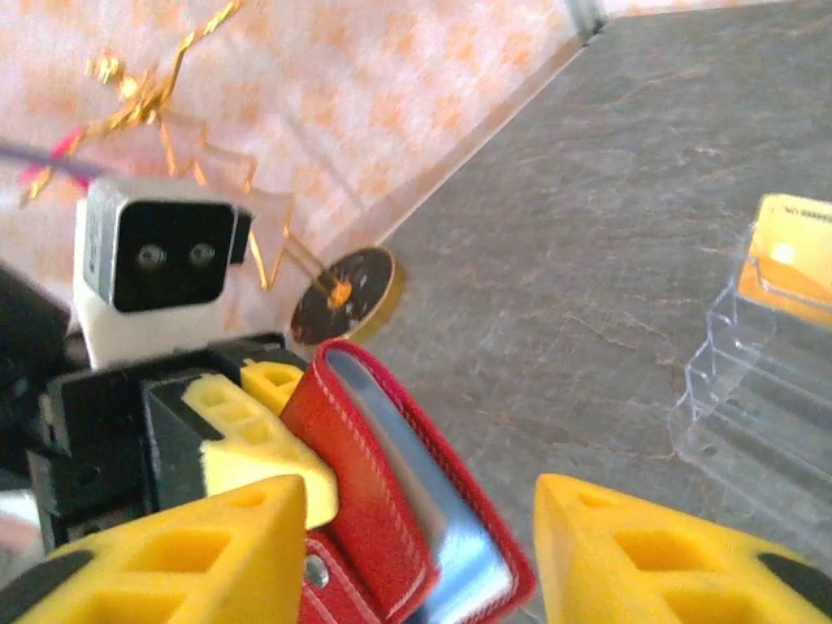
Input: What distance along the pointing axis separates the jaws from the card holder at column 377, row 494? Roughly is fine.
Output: 1 inch
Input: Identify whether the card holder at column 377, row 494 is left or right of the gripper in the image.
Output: left
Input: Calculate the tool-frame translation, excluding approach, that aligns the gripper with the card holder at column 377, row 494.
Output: left: 11 mm, down: 25 mm
